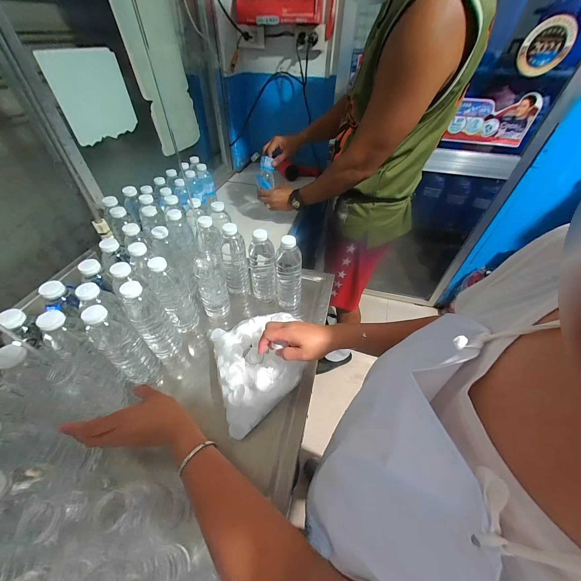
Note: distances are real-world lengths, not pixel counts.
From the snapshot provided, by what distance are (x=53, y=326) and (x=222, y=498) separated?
1.131ft

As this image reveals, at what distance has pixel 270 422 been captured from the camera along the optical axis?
47.5cm

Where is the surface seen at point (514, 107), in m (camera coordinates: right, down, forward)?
(0.863, -0.706, 0.953)

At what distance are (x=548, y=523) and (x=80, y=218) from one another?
93.7 centimetres

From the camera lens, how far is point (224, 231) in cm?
53.0

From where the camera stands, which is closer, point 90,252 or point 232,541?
point 232,541

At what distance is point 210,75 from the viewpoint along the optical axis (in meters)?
1.078

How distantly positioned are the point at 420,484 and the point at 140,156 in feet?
3.116

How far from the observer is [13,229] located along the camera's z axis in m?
0.546

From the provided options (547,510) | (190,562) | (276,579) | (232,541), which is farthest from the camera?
(190,562)

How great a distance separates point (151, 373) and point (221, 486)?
0.327m

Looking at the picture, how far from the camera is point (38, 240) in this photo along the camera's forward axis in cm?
59.2

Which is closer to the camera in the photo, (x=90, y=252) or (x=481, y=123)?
(x=90, y=252)

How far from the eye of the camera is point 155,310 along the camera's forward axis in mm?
500

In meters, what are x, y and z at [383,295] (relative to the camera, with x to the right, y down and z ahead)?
(0.690, 0.034, 1.833)

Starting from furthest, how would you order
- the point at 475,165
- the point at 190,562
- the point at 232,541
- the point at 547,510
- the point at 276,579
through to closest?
the point at 475,165
the point at 190,562
the point at 232,541
the point at 276,579
the point at 547,510

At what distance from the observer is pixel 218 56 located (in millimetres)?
985

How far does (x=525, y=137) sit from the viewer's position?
1043 millimetres

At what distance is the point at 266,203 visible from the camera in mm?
897

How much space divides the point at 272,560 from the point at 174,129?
3.643ft

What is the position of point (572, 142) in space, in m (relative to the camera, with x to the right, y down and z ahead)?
(1.177, -0.617, 1.031)

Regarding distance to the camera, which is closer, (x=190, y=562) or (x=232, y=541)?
(x=232, y=541)

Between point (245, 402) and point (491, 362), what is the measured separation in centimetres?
36.4
